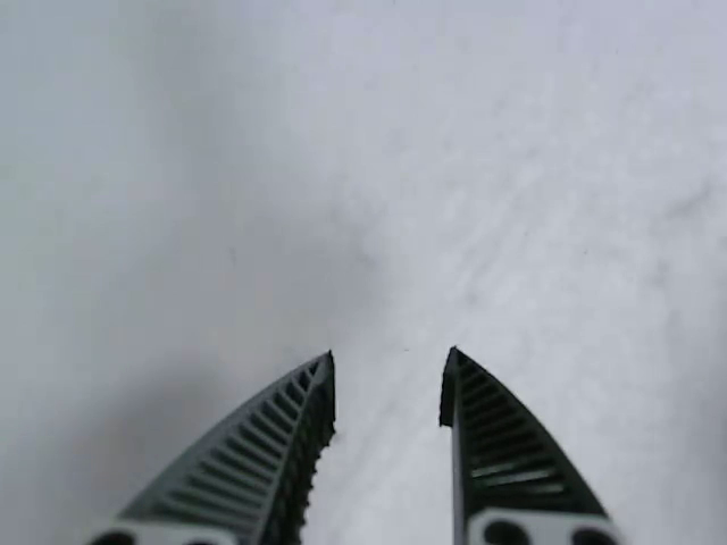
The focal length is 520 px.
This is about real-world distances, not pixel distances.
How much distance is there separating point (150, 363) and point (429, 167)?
10.6 cm

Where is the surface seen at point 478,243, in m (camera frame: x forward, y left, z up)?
(0.160, -0.039, 0.007)

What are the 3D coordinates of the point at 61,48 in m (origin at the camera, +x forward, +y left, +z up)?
(0.169, 0.094, 0.071)

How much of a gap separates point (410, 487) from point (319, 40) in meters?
0.142

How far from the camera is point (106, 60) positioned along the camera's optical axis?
16.8 centimetres

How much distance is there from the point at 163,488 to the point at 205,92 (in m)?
0.124

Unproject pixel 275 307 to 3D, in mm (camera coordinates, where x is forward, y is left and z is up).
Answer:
(160, 24, -13)

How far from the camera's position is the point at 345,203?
0.162 m

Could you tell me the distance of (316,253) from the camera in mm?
161

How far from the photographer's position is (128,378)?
0.525ft

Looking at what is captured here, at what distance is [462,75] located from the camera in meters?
0.164

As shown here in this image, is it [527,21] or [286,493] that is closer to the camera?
[286,493]

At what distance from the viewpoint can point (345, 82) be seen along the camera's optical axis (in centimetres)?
16.5

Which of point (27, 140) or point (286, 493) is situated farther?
point (27, 140)

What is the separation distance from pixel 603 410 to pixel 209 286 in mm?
126

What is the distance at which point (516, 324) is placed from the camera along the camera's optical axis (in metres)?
0.158

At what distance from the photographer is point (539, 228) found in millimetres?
160

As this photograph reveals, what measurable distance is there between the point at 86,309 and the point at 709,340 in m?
0.191

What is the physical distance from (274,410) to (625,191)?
0.414 feet

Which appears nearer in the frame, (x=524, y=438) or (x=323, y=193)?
(x=524, y=438)

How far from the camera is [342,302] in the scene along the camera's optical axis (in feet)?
0.524
